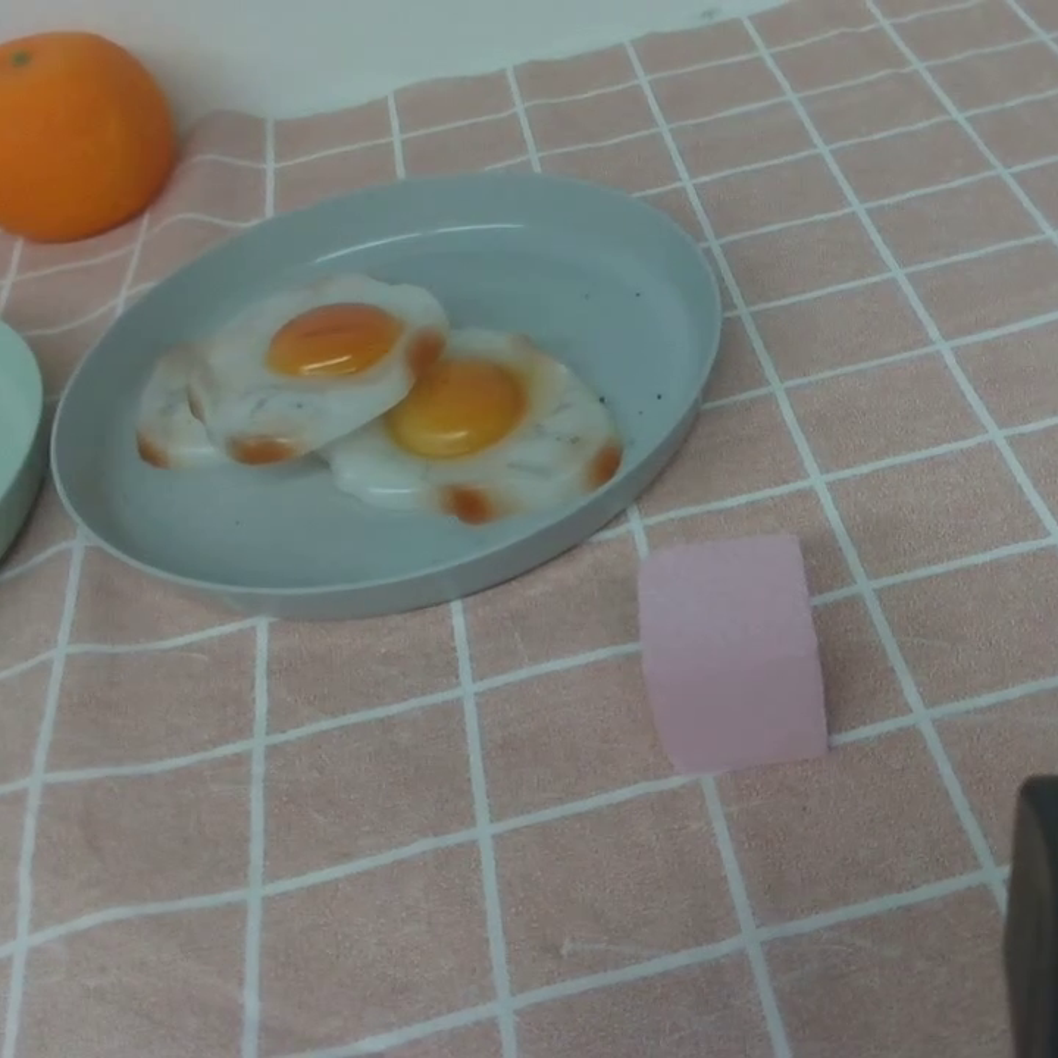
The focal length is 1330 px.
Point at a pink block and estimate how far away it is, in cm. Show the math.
Position in the image: (728, 634)
Endpoints: (714, 543), (746, 765)
Size in pixels = √((746 − 714)² + (765 − 543)²) = 224 px
Real size ≈ 4.7 cm
Distance from the camera = focal length × real size ÷ size in pixels = 1330 × 4.7 ÷ 224 = 27.9 cm
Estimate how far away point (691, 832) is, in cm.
27.3
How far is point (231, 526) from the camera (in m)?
0.35
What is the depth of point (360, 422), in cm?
34.5
